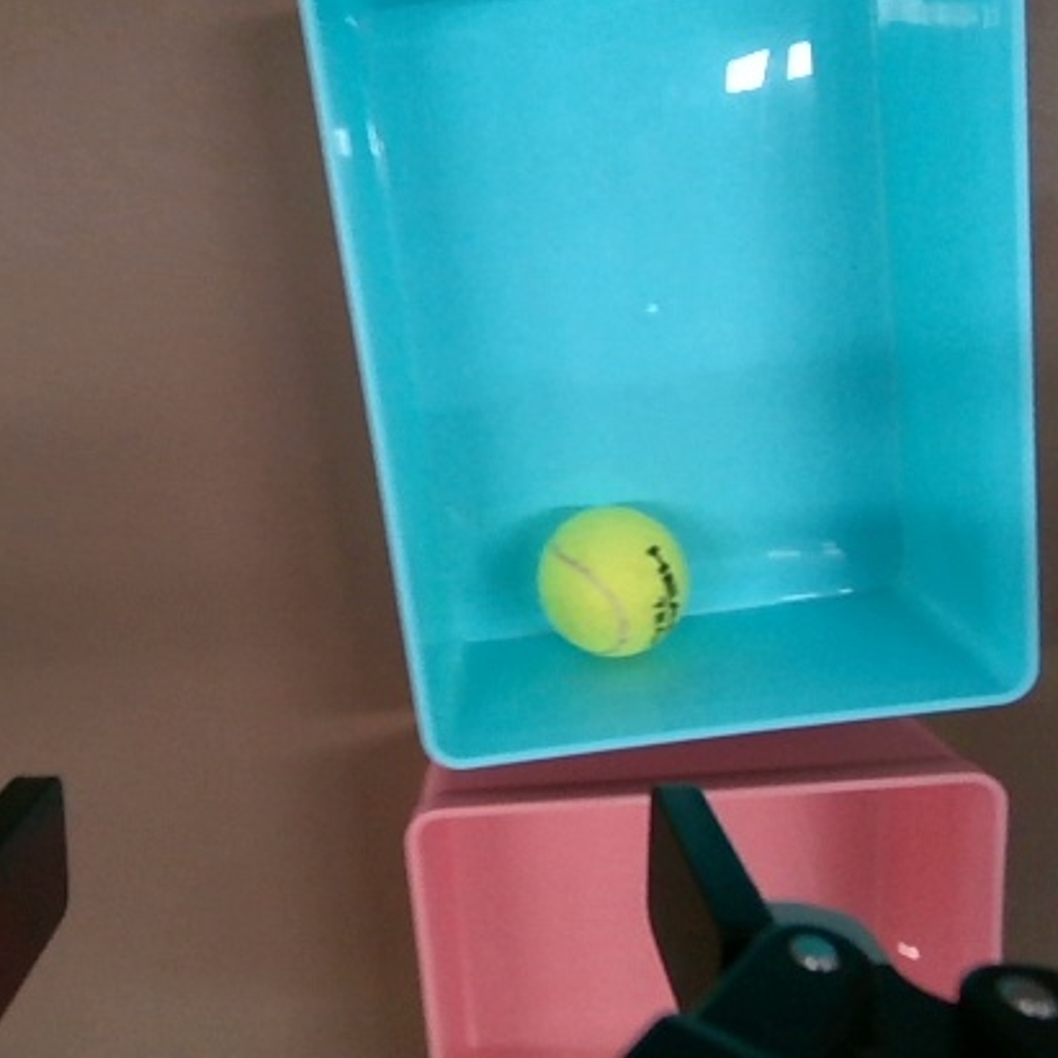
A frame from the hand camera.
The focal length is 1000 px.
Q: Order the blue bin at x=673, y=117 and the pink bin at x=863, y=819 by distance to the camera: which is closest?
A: The blue bin is nearer.
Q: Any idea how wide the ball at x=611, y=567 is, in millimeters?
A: It's about 65 millimeters across.
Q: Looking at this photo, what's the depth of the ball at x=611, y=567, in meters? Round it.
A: About 0.42 meters.
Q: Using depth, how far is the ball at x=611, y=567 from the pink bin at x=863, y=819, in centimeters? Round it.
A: Straight line: 21 centimeters.
